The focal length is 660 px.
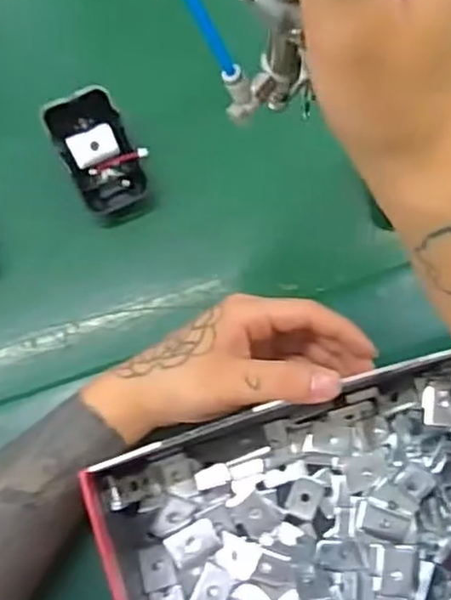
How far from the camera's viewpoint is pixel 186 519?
0.389m

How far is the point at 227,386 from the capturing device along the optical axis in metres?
0.343

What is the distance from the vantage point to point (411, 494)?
15.02 inches

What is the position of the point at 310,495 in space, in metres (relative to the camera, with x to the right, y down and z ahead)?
(0.053, 0.122, 0.397)

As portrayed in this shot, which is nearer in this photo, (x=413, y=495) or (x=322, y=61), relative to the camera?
(x=322, y=61)

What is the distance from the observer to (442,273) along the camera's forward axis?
269mm

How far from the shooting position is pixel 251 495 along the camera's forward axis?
0.393m

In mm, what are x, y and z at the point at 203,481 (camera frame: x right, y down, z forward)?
(-13, 111, 396)

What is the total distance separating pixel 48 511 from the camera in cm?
36.1

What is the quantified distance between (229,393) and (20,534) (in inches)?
5.28

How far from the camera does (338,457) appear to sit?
0.399m

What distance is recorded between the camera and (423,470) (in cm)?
38.2

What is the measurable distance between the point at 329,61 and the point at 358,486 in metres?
0.265

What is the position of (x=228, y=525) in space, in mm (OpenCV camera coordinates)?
(2, 138, 393)

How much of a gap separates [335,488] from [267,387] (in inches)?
4.34

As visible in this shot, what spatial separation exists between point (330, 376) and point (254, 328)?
0.056 m

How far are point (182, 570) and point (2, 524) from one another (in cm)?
10.3

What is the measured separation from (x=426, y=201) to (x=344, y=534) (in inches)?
9.17

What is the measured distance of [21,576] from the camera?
1.183ft

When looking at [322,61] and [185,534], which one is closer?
[322,61]
